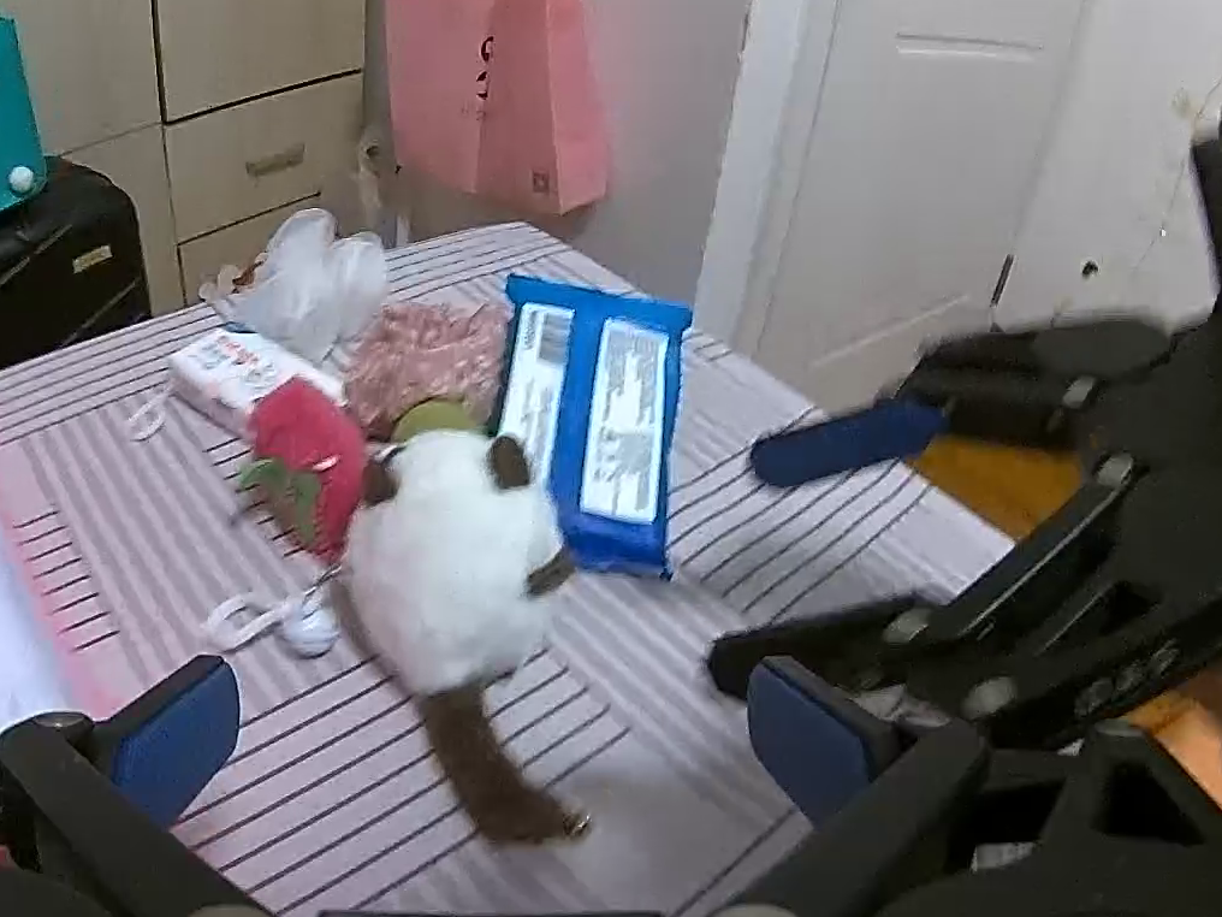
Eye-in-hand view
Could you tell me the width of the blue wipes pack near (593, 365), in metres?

0.07

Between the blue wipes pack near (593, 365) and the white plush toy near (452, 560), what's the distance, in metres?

0.14

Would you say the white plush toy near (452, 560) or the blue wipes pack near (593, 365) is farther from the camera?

blue wipes pack

